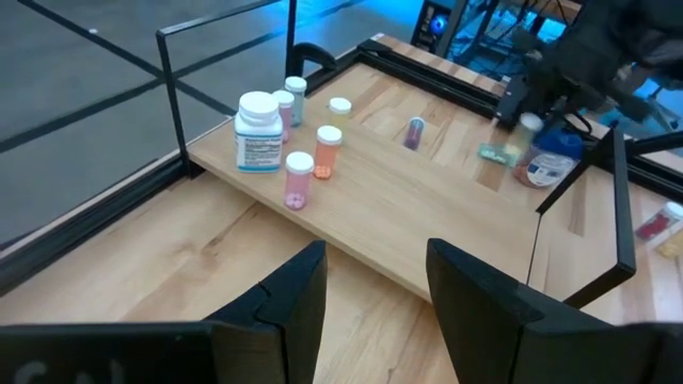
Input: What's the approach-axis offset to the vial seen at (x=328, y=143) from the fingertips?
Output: 0.268m
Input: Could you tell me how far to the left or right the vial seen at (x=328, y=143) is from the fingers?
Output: left by 0.029m
